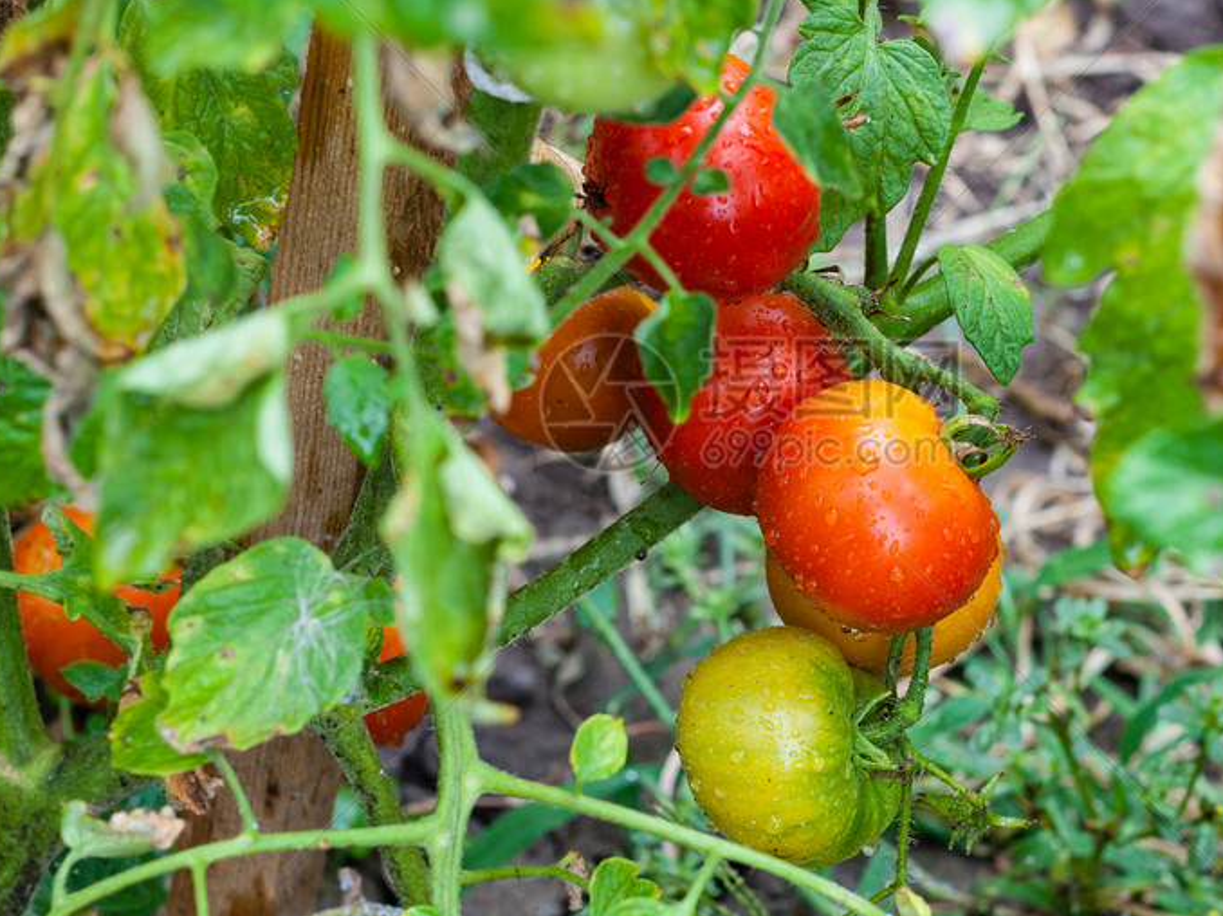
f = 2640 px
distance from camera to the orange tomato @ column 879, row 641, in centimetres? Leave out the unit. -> 65
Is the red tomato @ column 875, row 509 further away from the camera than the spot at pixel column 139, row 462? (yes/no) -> Yes.
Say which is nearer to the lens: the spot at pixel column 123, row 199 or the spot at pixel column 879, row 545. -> spot at pixel column 123, row 199
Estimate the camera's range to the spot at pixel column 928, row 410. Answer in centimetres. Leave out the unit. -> 63
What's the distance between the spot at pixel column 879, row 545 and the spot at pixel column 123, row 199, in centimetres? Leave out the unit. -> 21
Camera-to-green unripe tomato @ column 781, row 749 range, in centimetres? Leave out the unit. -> 60
